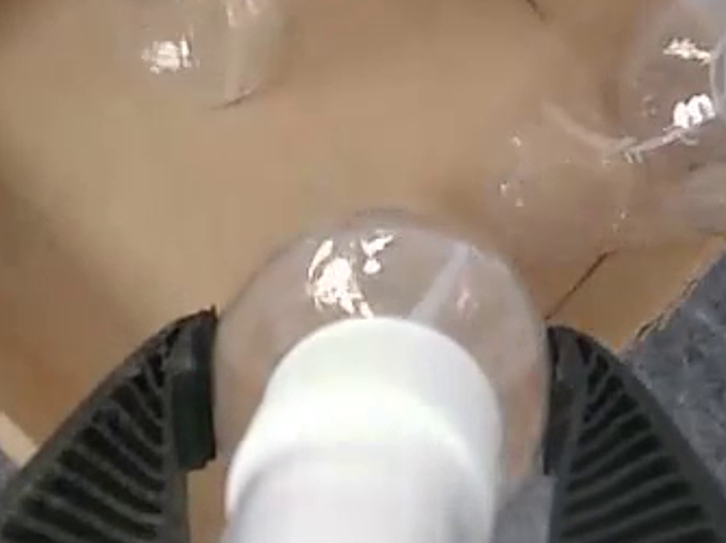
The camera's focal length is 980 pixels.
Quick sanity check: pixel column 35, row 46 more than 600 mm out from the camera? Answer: no
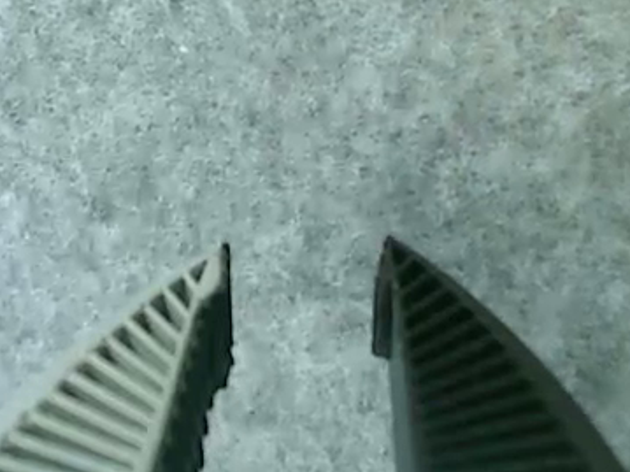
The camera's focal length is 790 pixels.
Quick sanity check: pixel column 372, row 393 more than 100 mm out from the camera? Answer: yes
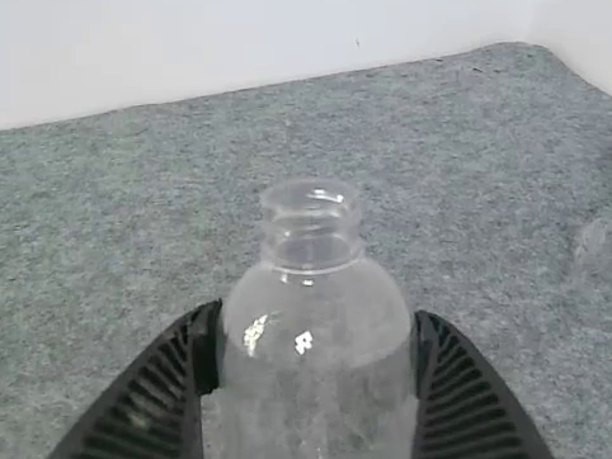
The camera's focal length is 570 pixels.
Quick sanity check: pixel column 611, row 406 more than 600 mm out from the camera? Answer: no
